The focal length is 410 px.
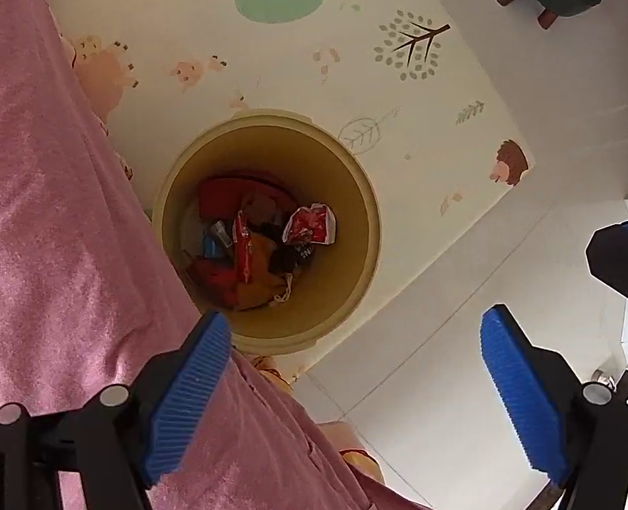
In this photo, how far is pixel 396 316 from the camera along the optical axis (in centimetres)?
84.0

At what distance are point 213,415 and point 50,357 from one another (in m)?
0.099

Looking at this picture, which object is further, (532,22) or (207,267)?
(532,22)

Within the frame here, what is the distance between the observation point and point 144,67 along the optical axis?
0.661 m

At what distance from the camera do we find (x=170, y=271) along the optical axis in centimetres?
29.4

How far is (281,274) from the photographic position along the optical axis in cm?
66.7

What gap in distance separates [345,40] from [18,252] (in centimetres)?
79.6

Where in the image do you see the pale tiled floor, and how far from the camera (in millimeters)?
(487, 284), 919 millimeters

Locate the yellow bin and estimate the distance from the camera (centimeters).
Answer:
(267, 231), 65.2 centimeters

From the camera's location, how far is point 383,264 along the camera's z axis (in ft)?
2.685

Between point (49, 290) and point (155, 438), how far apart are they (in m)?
0.159

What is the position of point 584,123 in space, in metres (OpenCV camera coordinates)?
(0.885, -0.418, 1.069)

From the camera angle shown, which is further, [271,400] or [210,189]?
[210,189]

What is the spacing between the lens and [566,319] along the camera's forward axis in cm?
102.3

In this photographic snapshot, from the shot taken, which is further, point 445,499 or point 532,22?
point 532,22

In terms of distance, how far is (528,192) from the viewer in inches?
38.18

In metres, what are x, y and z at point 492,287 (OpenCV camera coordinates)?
(0.434, 0.088, 0.926)

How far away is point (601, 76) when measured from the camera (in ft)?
3.681

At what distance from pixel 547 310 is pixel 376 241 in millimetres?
765
